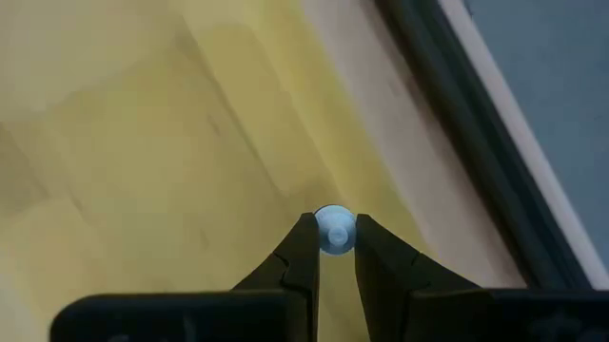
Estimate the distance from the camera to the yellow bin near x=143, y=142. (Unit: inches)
Around 6 inches

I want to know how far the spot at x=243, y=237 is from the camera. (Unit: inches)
Around 6 inches

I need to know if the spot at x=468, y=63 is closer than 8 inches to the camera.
Yes

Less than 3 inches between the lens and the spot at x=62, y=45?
No

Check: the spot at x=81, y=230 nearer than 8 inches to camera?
Yes

